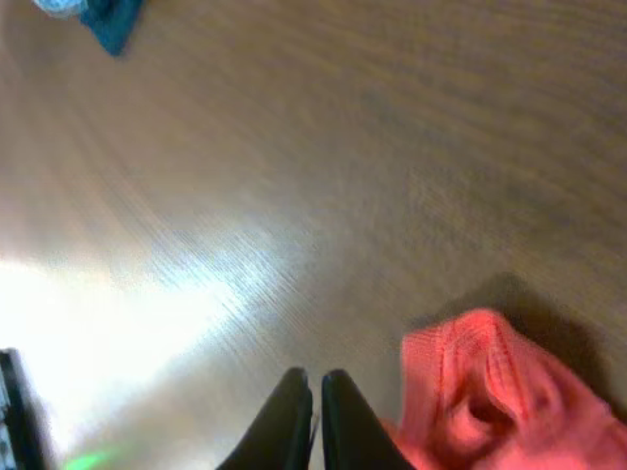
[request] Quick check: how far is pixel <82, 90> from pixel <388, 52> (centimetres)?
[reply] Approximately 35.9 cm
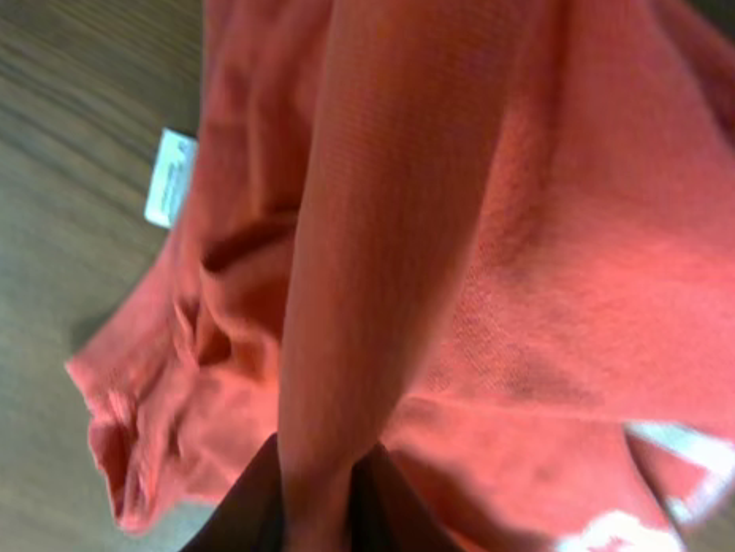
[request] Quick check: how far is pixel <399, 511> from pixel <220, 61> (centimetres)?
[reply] Approximately 14.0 cm
